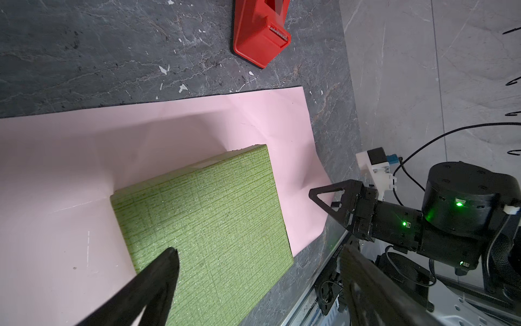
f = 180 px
Could you tell me the side and height adjustment to line the gripper up with the red tape dispenser at 261,36? Answer in a sentence. Answer: Aligning the claw with the red tape dispenser at 261,36 in the end effector's frame takes 0.5 cm right and 10.9 cm up.
Am I, at my fingertips, closer than 8 cm to the paper at 73,155? Return a boolean. Answer: false
To center the gripper on the olive-green cuboid box at 207,209, go left or right? Answer in a sentence. Answer: The lateral correction needed for the olive-green cuboid box at 207,209 is to the left.
I'd like the distance from the camera to the red tape dispenser at 261,36. Answer in a sentence. Answer: From the lens, the red tape dispenser at 261,36 is about 22.7 cm away.
